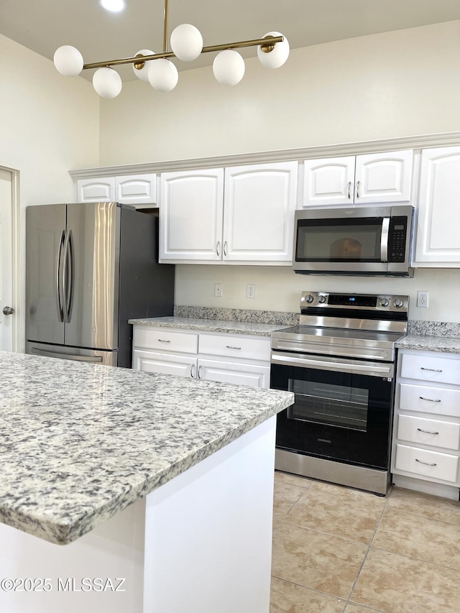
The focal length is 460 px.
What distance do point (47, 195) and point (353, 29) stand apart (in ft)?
8.45

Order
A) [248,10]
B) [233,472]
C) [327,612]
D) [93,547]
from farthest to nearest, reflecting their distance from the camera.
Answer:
[248,10] → [327,612] → [233,472] → [93,547]

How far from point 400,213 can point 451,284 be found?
2.06 ft

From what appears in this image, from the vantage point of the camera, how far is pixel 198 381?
140 centimetres

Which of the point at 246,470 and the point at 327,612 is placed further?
the point at 327,612

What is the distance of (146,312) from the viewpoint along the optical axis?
138 inches

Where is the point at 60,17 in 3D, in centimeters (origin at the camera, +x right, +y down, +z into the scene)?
(-113, -192, 303)

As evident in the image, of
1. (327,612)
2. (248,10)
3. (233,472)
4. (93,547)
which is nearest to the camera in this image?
(93,547)

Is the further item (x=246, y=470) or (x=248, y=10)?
(x=248, y=10)

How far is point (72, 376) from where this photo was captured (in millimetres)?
1395

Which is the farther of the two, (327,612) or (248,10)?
(248,10)

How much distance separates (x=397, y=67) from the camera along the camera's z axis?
10.0ft

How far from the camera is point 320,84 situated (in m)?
3.29

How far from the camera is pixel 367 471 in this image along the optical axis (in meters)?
2.62

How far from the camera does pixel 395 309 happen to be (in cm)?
301

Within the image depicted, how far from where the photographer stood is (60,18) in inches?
120

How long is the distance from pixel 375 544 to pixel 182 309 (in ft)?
7.51

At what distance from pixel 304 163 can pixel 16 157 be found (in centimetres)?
214

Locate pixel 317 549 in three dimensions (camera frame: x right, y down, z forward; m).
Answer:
(0.40, 1.10, 2.07)

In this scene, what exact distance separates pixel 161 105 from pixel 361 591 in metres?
3.69

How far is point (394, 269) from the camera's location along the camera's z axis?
2.74m

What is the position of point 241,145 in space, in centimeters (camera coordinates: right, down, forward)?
(9, -126, 357)

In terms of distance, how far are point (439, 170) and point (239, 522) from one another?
7.77 feet
